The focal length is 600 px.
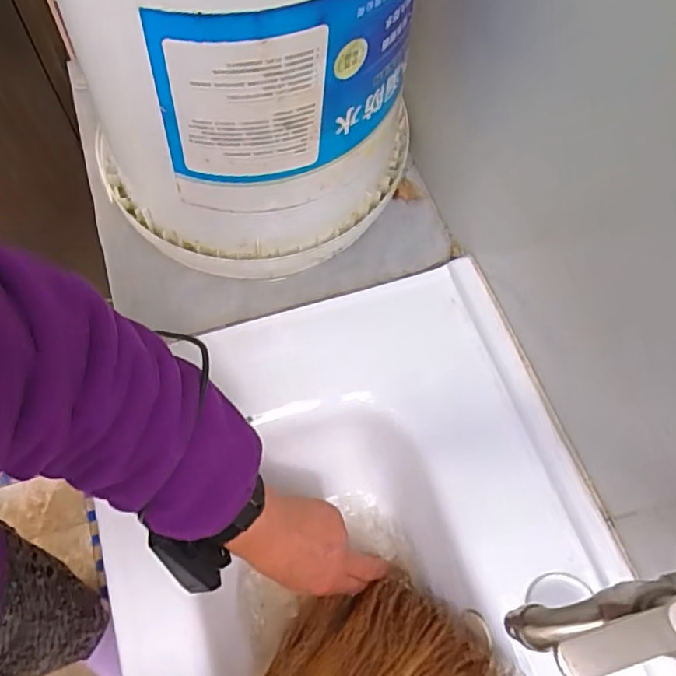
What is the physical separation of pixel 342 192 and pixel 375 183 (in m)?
0.059

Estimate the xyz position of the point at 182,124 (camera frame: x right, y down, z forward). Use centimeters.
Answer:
(-11.3, -15.4, 41.1)

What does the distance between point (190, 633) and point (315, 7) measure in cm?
51.7

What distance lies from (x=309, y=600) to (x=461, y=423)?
213mm

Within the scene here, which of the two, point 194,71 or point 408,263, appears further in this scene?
point 408,263

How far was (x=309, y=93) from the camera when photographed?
0.400m

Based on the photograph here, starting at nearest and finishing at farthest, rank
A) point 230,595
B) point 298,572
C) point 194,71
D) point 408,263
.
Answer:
point 194,71 < point 298,572 < point 230,595 < point 408,263

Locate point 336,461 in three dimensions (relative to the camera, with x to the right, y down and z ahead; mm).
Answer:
(-6, 115, 587)

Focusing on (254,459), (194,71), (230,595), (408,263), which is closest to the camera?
(194,71)

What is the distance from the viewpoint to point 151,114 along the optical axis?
48.5 centimetres

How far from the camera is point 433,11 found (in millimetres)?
547

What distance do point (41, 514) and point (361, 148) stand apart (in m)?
1.105

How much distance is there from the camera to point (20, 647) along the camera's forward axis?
58.6 centimetres

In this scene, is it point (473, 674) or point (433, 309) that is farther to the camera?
point (433, 309)

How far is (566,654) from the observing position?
0.264 meters

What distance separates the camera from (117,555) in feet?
1.754

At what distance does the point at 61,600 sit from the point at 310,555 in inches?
15.75

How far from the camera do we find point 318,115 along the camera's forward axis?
424 mm

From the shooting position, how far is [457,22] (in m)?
0.551

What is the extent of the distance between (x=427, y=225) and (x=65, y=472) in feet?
1.422

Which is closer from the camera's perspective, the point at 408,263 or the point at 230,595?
the point at 230,595

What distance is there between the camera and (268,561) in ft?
1.574

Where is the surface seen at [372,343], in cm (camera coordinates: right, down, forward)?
(2.9, 0.3, 59.5)
